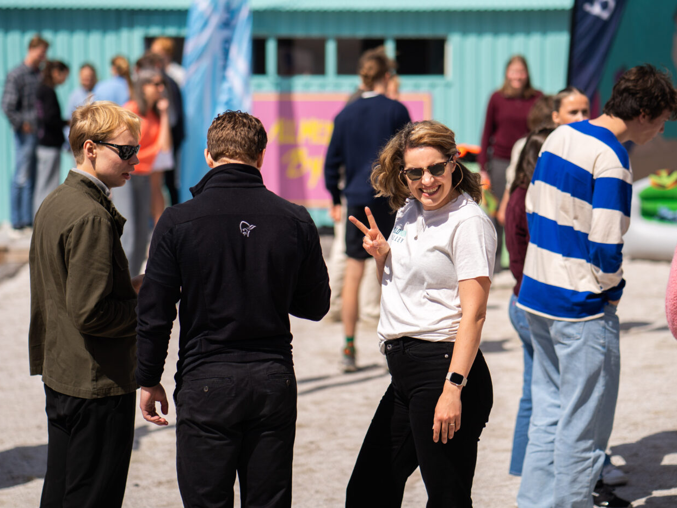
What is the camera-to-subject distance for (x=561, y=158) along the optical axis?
23.5 ft

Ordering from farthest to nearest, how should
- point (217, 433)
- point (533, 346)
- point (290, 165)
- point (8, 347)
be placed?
point (290, 165), point (8, 347), point (533, 346), point (217, 433)

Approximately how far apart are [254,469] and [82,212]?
1.09m

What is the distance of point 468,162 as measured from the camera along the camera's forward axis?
18.5m

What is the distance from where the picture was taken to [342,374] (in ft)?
42.5

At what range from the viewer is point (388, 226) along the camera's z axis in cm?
1244

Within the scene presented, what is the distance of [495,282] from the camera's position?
64.4 ft

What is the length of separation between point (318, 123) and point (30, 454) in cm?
1416

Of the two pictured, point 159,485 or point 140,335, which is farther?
point 159,485

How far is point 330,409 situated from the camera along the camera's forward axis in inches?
446

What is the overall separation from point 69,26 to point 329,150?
1190cm

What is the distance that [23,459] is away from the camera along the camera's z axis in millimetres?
9776

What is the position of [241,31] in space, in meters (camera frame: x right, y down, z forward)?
(-1.19, -2.73, 21.44)

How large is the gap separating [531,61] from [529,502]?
55.2 ft

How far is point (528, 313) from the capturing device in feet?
24.8

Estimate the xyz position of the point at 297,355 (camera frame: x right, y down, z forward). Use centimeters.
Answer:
(-33, 82, 1406)

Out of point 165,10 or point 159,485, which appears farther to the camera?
point 165,10

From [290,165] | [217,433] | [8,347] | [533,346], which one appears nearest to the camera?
[217,433]

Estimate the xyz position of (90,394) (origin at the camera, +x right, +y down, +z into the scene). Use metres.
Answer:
(-0.87, 0.49, 6.10)

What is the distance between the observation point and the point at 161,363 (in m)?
5.71

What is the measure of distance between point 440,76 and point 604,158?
17390mm

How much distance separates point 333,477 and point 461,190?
3272mm

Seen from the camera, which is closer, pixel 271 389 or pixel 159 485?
pixel 271 389
